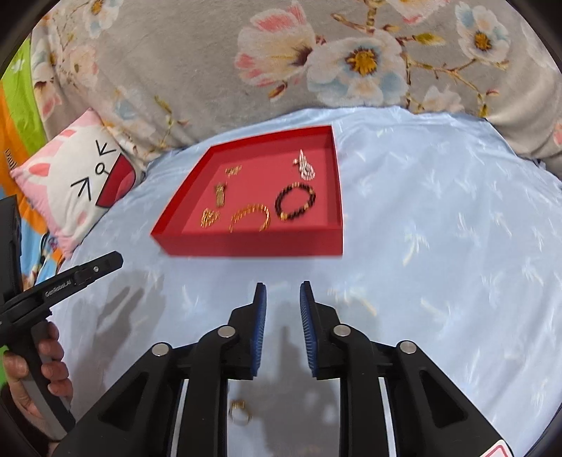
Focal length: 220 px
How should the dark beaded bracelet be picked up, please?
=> Gently, by the loop, without tugging
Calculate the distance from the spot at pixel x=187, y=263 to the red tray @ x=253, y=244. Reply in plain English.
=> 4.2 inches or so.
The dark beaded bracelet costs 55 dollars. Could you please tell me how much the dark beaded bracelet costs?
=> The dark beaded bracelet costs 55 dollars.
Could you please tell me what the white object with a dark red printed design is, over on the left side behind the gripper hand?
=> A cushion
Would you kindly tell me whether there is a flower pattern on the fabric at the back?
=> Yes, the fabric at the back has a flower pattern.
